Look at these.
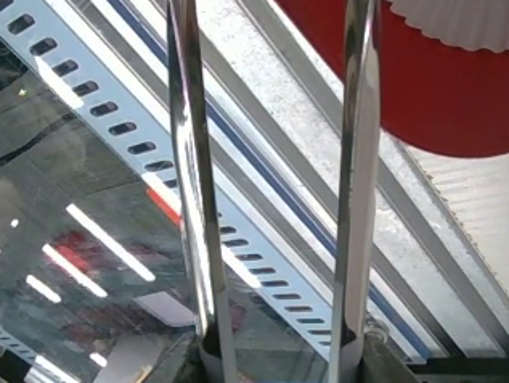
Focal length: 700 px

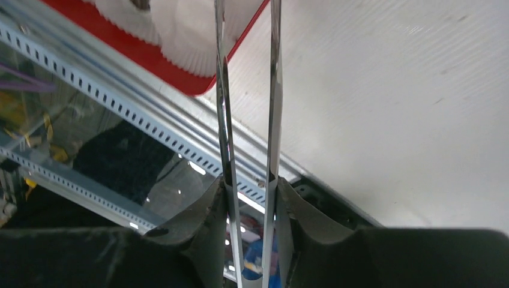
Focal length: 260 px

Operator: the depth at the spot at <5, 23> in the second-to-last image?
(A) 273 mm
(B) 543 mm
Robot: (A)
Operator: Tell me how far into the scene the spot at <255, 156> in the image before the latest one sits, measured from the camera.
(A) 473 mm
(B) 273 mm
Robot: (B)
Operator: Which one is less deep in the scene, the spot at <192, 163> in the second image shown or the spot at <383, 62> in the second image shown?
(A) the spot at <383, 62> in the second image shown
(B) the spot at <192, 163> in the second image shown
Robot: (A)
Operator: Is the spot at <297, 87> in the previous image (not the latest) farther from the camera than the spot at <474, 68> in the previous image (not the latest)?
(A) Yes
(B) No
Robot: (A)
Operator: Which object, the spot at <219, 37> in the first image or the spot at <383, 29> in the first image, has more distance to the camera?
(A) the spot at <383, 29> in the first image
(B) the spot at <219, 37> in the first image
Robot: (B)
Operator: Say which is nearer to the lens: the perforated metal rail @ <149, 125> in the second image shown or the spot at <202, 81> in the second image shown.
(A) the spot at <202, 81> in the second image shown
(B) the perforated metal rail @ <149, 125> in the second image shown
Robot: (A)
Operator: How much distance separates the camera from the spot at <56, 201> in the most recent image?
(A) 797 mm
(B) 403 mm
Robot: (A)
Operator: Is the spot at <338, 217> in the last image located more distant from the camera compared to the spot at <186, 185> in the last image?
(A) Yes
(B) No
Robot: (B)
